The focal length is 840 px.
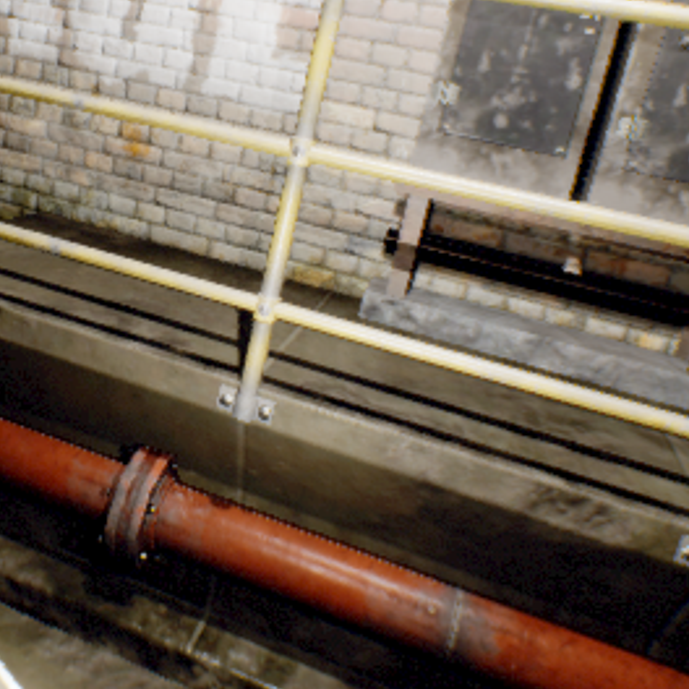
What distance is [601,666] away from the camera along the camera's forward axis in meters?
2.61

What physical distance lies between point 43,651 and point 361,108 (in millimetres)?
2432

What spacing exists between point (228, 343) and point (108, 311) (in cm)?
43

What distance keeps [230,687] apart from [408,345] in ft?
3.99

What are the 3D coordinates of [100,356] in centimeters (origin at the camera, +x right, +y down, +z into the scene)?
(-78, 4, 259)

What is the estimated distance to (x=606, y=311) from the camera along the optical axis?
12.1 feet

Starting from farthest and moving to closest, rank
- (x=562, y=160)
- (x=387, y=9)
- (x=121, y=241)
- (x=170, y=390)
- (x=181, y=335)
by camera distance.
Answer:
1. (x=121, y=241)
2. (x=387, y=9)
3. (x=562, y=160)
4. (x=181, y=335)
5. (x=170, y=390)

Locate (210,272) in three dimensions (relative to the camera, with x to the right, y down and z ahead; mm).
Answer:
(-604, -322, 3643)

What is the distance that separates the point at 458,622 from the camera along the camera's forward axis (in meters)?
2.63

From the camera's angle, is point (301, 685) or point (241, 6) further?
point (241, 6)

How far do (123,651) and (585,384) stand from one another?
6.28 feet

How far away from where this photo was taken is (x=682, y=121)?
315cm

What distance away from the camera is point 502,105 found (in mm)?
3220

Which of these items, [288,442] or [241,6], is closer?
[288,442]

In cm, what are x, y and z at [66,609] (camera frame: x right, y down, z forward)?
(-93, 86, 277)

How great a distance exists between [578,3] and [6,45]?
2.86m

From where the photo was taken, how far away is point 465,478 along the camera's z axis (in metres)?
2.50

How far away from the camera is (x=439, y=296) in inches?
146

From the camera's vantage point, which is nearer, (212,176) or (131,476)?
(131,476)

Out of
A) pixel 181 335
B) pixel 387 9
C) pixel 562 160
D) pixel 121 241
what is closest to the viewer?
pixel 181 335

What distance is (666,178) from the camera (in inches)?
127

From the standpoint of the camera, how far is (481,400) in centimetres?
295

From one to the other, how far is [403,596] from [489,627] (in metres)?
0.24
